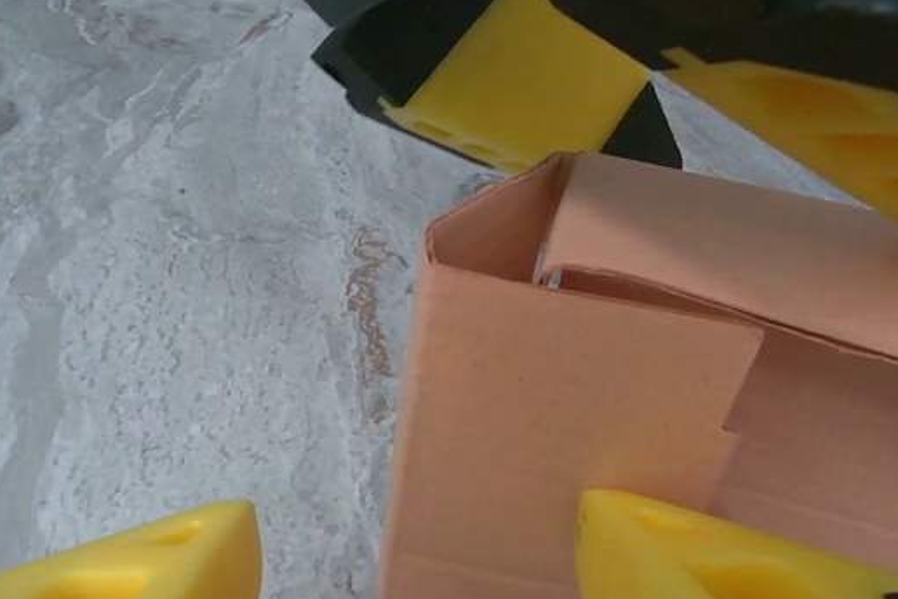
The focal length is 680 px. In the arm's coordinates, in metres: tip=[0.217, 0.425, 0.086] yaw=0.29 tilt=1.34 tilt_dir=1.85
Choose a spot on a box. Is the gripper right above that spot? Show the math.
Box: at (738, 352)
Spot straight below the gripper: (417, 528)
Gap right in the picture ≈ 0.034 m
Gap up in the picture ≈ 0.002 m
Picture right, in the arm's axes = (cos(yaw), sin(yaw)) = (cos(0.29), sin(0.29)) = (0.958, 0.286)
Picture up, in the arm's axes = (-sin(yaw), cos(yaw)) = (-0.286, 0.958)
Move = gap right · picture right + gap up · picture up = 0.034 · (0.958, 0.286) + 0.002 · (-0.286, 0.958) = (0.032, 0.012) m
Target = tip + move = (0.217, 0.425) + (0.032, 0.012) = (0.249, 0.437) m
Distance to move = √(0.032² + 0.012²) = 0.034 m
Lined up (within 0.02 m)? 0.034 ≥ 0.02, so no
